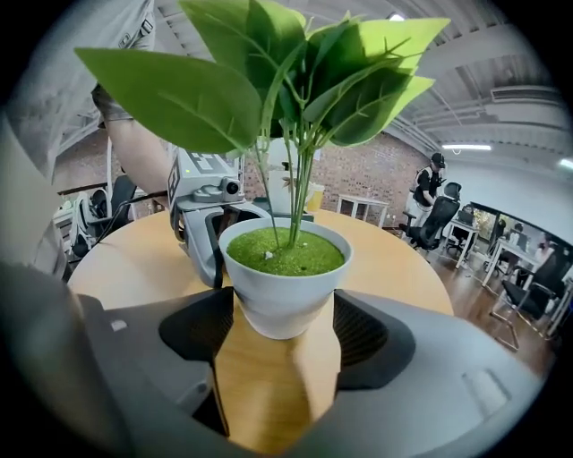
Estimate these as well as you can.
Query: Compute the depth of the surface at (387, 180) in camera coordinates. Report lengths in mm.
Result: 2774mm
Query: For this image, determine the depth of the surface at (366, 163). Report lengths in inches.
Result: 101.2in
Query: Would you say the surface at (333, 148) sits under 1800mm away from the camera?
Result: no
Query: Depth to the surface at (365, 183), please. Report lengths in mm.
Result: 2717mm
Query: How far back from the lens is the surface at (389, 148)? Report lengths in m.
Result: 2.533m
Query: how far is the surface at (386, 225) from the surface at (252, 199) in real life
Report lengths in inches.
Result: 136.5in
